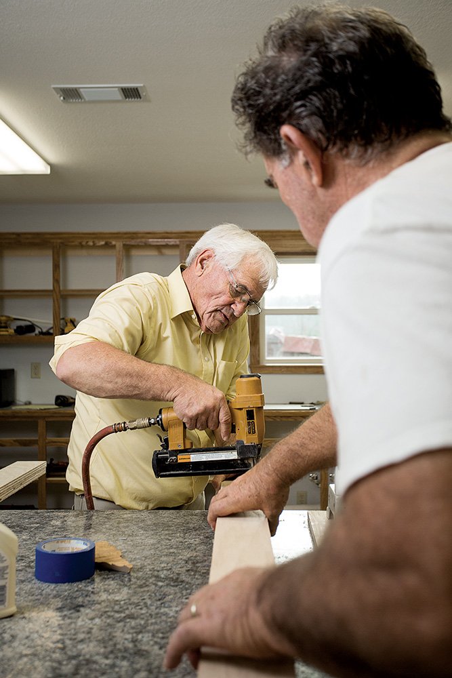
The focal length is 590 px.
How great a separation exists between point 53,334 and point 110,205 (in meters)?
1.44

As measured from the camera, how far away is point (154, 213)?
6.03 metres

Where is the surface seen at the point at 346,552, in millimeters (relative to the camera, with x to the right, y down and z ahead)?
(104, 184, 511)

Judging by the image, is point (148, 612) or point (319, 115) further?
point (148, 612)

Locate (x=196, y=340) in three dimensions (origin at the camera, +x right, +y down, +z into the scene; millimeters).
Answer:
(-114, 7, 2324)

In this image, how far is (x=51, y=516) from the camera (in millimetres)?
1734

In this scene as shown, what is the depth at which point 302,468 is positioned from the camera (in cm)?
139

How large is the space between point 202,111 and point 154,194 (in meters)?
2.03

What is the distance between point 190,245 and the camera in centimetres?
582

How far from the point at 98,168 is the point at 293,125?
14.5 feet

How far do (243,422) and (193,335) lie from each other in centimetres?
53

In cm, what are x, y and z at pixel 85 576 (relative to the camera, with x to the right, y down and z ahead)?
(-29, 49, 123)

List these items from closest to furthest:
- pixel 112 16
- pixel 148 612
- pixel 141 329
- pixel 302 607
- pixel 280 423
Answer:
pixel 302 607 < pixel 148 612 < pixel 141 329 < pixel 112 16 < pixel 280 423

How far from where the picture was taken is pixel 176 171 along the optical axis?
4984 millimetres

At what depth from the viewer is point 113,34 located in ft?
9.37

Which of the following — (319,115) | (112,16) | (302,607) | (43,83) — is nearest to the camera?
(302,607)

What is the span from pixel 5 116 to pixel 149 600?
3.57 m

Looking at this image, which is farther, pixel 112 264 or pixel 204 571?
pixel 112 264

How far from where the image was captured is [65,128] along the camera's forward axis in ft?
13.1

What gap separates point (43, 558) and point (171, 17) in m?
2.44

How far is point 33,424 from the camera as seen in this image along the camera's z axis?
5910 mm

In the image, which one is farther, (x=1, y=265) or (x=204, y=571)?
(x=1, y=265)

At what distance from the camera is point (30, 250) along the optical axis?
19.9ft
